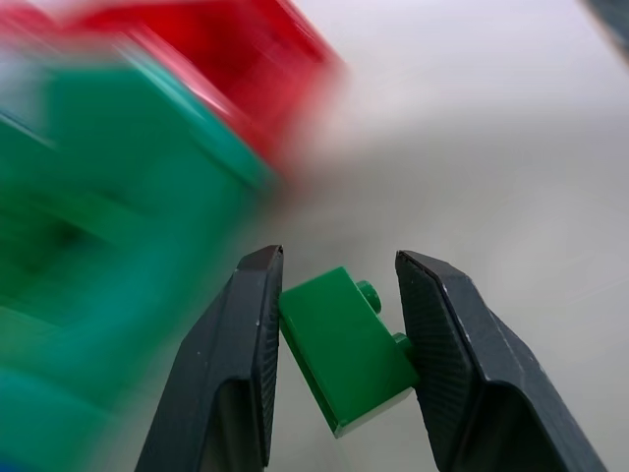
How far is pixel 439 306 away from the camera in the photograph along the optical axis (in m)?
0.075

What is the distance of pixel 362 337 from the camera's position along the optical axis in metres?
0.088

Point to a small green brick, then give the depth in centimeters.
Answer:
[346, 350], 8.6 centimeters

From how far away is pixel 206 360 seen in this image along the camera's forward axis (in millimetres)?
63

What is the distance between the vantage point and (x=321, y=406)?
8.3 centimetres

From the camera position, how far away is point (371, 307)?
9.7cm

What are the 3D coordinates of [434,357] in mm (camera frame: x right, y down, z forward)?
(24, 24, 76)

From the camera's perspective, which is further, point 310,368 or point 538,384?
point 310,368

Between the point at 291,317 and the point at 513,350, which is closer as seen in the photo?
the point at 513,350

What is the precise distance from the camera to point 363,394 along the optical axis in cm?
8.0

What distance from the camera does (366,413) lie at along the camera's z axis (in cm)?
7.9

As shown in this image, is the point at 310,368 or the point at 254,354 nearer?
the point at 254,354

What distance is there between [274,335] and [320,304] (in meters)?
0.014

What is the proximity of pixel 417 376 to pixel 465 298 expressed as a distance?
2.1cm

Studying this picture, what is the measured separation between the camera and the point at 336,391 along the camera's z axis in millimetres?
81

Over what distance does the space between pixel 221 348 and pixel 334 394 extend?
0.029 metres

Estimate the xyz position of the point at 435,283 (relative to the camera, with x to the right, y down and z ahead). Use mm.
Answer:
(25, 10, 79)
